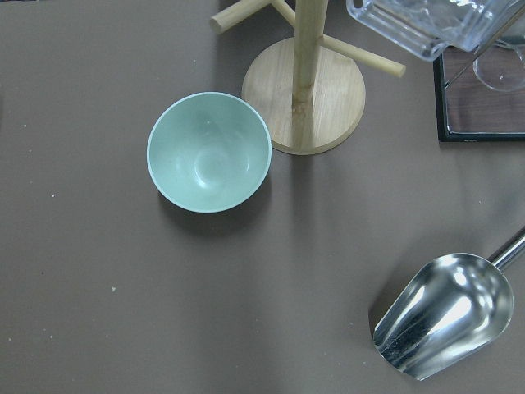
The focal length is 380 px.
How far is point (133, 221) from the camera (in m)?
0.447
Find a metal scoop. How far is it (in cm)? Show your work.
Pixel: (453, 309)
Opposite edges: (434, 259), (483, 346)
Size in the image = sqrt((483 - 434)**2 + (346 - 259)**2) = 100 px
True size ~ 9.6 cm
Distance = focal length * true size / size in the image = 380 * 9.6 / 100 = 36.5 cm
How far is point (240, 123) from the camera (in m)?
0.428
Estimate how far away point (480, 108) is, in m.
0.443
